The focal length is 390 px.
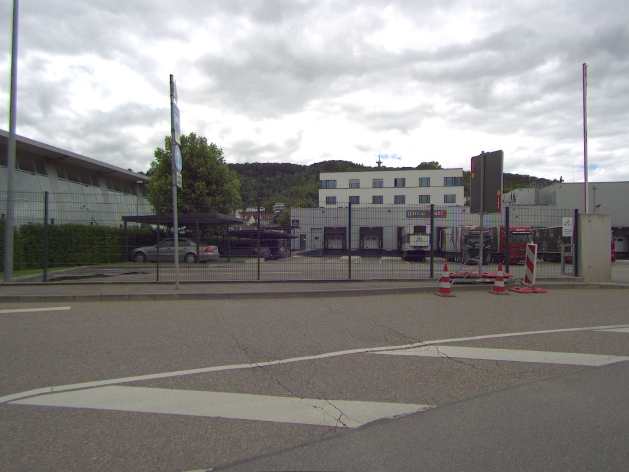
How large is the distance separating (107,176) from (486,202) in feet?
150

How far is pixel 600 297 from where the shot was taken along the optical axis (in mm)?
9437

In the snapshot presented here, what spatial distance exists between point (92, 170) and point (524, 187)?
57.3 m

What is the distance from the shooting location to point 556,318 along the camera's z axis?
722 centimetres

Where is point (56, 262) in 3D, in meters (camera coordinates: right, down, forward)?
(-10.95, 1.08, 15.98)

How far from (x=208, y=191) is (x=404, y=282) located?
21353 millimetres

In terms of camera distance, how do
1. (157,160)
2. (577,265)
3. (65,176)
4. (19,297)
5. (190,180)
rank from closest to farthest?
(19,297), (577,265), (190,180), (157,160), (65,176)

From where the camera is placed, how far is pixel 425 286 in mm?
9934

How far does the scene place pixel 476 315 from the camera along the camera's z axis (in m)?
7.11

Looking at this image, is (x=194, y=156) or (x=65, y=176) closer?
(x=194, y=156)

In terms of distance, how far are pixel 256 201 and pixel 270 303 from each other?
350cm

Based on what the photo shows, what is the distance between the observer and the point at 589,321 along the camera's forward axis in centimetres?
694

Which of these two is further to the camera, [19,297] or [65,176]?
[65,176]

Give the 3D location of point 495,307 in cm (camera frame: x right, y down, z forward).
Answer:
(364, 139, 796)

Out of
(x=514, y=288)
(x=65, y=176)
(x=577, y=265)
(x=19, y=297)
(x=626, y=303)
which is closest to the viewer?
(x=19, y=297)

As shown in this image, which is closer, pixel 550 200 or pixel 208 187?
pixel 208 187

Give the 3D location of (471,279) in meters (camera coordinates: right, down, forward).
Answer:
(4.33, 1.17, 10.86)

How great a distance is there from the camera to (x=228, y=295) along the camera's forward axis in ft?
26.7

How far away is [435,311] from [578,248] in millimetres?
8038

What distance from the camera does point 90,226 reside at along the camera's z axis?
59.9 feet

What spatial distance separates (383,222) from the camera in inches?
2282

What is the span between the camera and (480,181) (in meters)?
11.1

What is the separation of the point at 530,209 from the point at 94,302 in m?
58.8
